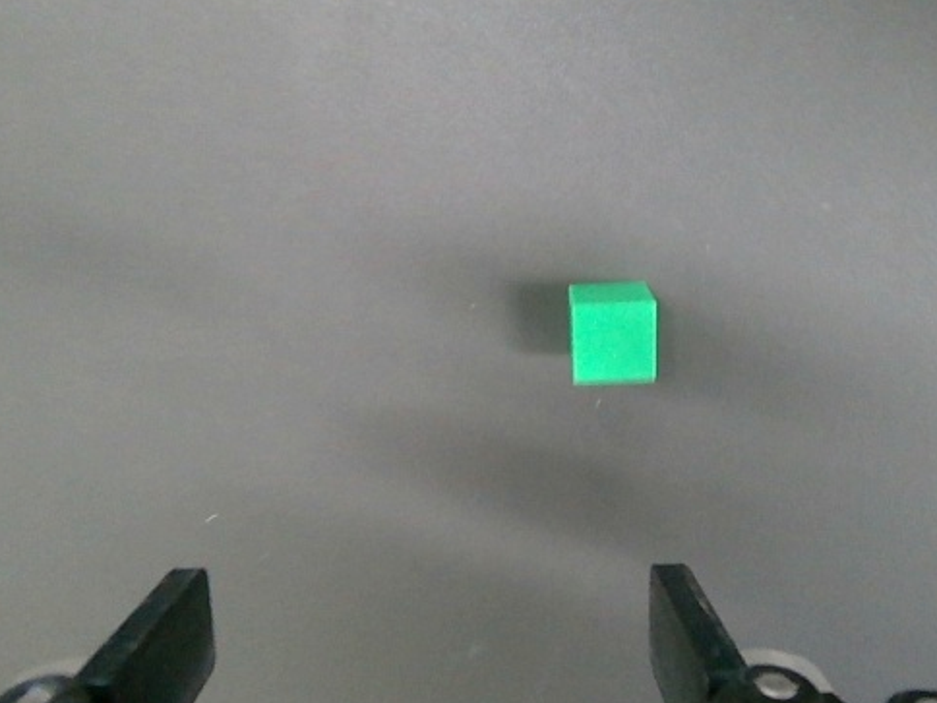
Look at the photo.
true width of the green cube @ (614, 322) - 3.5 centimetres.
